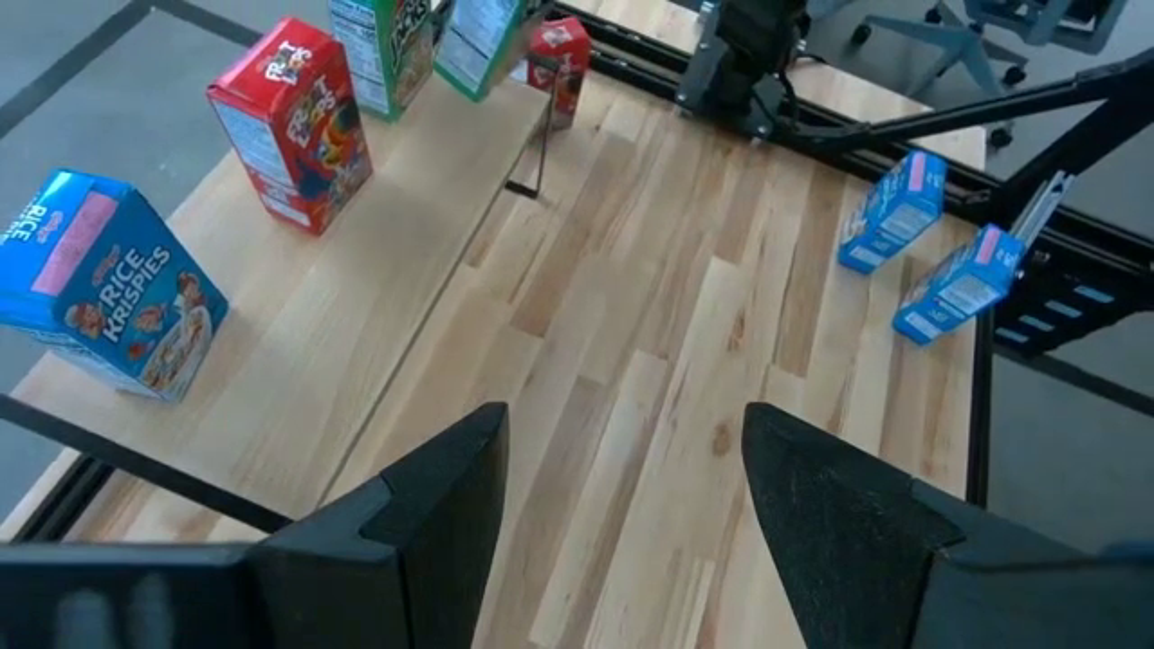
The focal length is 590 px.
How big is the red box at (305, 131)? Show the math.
True span ≈ 11.9 cm
Edge pixels: (259, 42), (343, 204)
Span in the image = √((343 - 259)² + (204 - 42)²) = 182 px
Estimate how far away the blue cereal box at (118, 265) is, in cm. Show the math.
True span ≈ 8.5 cm
Edge pixels: (68, 357), (150, 209)
Span in the image = √((150 - 68)² + (357 - 209)²) = 169 px
Distance = focal length · true span / span in the image = 590 · 8.5 / 169 = 29.7 cm
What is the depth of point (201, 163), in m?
1.54
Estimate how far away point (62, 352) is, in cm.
29.9
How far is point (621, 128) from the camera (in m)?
0.71
